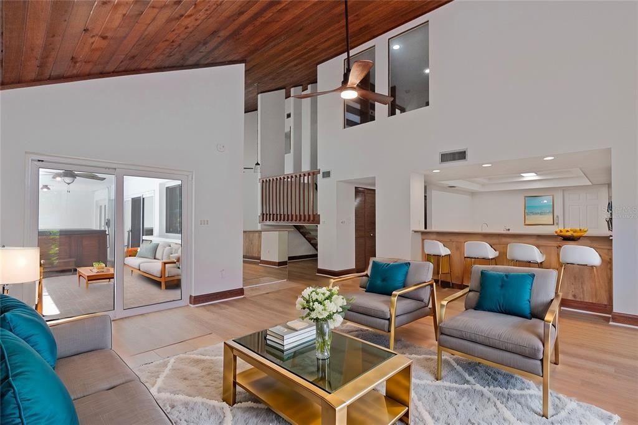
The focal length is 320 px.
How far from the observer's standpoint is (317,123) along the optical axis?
28.8 ft

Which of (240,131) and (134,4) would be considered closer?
(134,4)

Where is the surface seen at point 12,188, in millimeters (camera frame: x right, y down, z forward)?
(-3351, -262, 3543)

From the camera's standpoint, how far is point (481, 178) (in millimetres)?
7434

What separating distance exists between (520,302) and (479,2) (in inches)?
200

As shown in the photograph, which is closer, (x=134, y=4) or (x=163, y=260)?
(x=134, y=4)

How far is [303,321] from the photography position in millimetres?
2633

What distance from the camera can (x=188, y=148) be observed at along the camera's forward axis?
16.4ft

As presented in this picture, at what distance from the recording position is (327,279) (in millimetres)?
7117

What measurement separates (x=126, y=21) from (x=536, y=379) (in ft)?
14.4

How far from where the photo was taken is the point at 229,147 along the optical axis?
216 inches

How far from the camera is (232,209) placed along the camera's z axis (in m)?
5.52

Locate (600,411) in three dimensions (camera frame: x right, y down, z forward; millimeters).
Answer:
(1942, 1375, 2240)

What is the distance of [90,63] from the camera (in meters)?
3.63

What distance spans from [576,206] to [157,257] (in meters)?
9.09

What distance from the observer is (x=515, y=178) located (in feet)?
25.3

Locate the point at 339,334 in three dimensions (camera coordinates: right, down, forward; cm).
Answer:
(17, 98, 260)

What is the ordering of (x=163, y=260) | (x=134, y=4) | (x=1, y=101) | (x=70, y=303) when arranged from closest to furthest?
(x=134, y=4) → (x=1, y=101) → (x=70, y=303) → (x=163, y=260)

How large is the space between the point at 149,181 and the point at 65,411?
13.2ft

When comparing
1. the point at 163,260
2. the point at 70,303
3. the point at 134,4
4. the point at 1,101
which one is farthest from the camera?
the point at 163,260

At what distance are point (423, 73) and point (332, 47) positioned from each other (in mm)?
2096

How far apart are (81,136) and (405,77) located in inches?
219

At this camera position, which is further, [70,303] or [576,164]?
[576,164]
